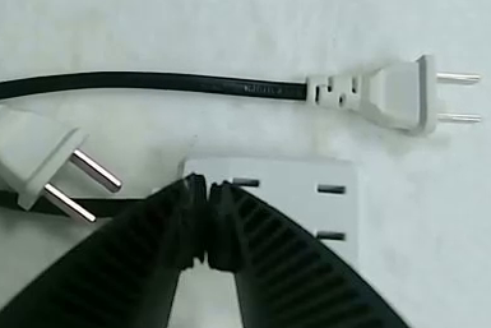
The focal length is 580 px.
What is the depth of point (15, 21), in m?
0.174
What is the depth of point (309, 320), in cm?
8.8
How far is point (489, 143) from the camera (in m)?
0.187
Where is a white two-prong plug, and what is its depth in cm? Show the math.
Location: (26, 144)
Opposite edges: (8, 184), (34, 114)
Span in the image = √((34 - 8)² + (184 - 114)²) = 75 px
Actual span ≈ 1.9 cm
Depth = focal length × actual span / span in the image = 580 × 1.9 / 75 = 14.7 cm
